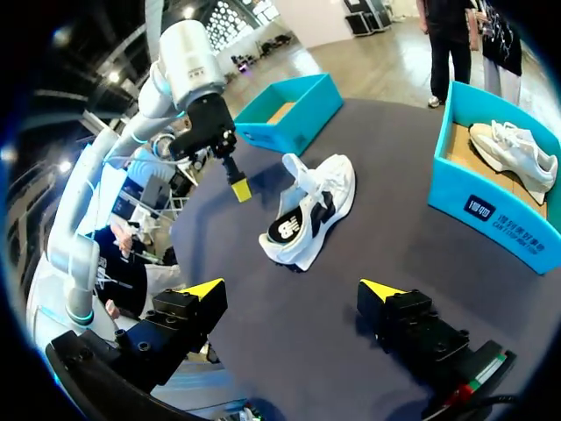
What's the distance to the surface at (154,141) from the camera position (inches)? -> 92.8
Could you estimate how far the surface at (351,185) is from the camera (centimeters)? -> 39.5
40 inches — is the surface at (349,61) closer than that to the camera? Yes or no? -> no
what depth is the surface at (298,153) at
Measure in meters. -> 0.567
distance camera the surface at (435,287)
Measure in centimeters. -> 24.0
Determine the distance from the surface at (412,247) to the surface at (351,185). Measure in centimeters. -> 19.0
